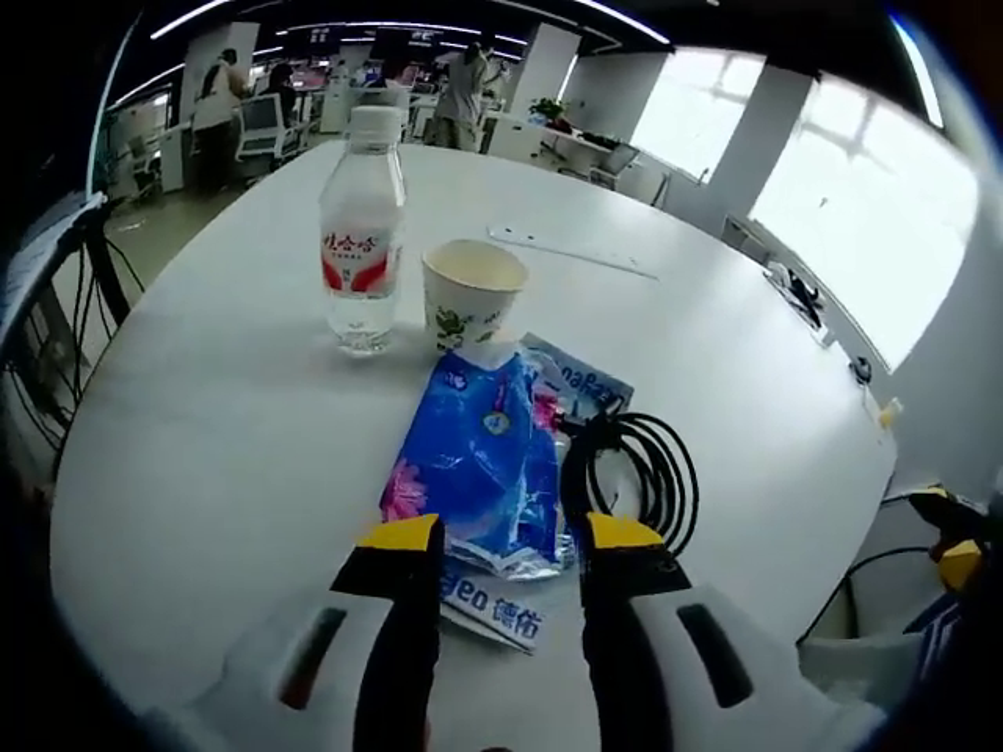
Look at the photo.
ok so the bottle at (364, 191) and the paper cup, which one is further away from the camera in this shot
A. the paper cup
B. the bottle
A
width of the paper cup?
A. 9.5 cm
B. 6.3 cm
B
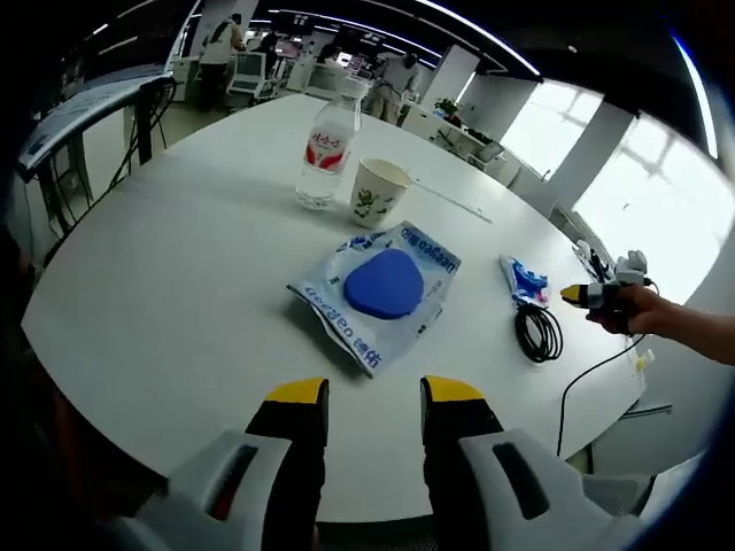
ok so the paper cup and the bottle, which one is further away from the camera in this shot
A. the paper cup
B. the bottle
A
